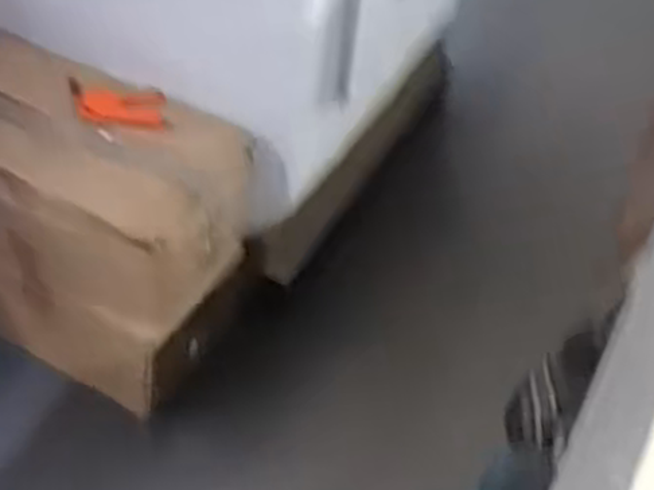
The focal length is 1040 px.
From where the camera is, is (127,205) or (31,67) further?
(31,67)

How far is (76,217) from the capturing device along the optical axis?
1500 millimetres

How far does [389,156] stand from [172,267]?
0.567 meters

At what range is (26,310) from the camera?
1654 millimetres

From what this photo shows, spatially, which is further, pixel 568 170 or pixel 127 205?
pixel 568 170

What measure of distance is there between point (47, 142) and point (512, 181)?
833 millimetres

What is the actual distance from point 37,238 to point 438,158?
2.512 ft

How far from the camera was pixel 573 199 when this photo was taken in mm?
1853

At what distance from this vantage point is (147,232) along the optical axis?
1469 mm

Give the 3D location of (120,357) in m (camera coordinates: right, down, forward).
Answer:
(-0.333, 0.181, 1.652)

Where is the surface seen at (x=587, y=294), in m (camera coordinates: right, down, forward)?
(0.433, 0.083, 1.754)

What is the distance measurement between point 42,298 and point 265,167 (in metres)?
0.412

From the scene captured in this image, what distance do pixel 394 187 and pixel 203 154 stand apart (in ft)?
1.336

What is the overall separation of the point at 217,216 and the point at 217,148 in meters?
0.106

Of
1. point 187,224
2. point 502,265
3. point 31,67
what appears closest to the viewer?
point 187,224

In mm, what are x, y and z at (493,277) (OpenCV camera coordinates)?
(284, 57, 1799)

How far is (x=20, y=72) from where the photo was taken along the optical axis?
162.4cm

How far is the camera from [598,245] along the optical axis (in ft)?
5.785

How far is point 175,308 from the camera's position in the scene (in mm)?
1570

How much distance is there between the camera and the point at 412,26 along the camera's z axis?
1.928 m

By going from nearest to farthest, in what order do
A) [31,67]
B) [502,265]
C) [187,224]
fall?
[187,224] < [31,67] < [502,265]

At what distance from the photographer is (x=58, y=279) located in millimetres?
1591
